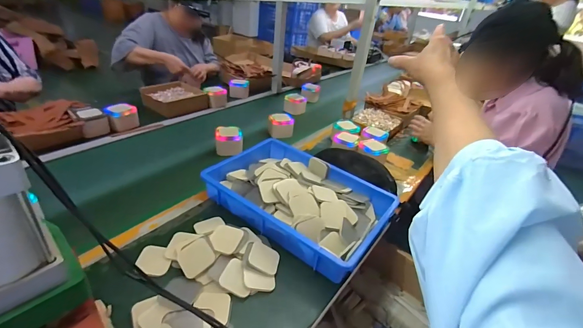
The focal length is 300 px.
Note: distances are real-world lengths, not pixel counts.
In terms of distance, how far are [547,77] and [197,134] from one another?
4.045 ft

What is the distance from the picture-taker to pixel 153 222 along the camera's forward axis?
0.71 meters

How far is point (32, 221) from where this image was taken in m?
0.27

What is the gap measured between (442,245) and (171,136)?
1073 millimetres

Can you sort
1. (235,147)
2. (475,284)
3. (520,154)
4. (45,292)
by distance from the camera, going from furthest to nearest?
1. (235,147)
2. (45,292)
3. (520,154)
4. (475,284)

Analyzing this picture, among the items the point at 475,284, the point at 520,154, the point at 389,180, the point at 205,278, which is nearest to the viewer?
the point at 475,284

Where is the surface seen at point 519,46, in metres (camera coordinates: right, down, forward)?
(0.727, -0.376, 0.943)

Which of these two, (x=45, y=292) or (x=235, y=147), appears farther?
(x=235, y=147)

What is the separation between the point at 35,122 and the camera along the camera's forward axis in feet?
3.15

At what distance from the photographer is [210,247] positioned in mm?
607

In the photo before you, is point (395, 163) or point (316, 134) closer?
point (395, 163)

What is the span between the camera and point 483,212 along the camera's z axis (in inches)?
9.36

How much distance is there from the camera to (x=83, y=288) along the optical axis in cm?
32.0

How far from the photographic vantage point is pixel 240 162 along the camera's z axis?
868mm

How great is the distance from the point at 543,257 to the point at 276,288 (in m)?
0.50

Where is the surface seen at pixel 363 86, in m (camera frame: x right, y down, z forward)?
(0.425, -0.457, 1.742)

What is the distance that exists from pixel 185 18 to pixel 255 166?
1183mm

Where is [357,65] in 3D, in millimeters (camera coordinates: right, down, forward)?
(284, -421, 1265)

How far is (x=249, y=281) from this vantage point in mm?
584

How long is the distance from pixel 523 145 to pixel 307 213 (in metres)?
0.68

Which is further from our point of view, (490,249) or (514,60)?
(514,60)

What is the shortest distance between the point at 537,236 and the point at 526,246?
13 mm

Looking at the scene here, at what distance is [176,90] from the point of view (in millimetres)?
1374
